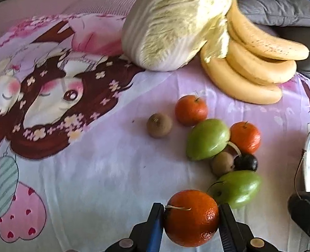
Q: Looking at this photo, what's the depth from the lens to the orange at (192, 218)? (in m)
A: Around 0.093 m.
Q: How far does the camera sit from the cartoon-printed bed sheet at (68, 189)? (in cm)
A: Roughly 16.0 cm from the viewpoint.
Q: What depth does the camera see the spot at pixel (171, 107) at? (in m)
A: 0.229 m, roughly.
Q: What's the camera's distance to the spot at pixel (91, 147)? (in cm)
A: Around 18.8 cm.
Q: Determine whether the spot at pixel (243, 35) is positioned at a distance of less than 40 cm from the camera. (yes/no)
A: Yes.
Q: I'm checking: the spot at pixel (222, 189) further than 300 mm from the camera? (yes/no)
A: No.
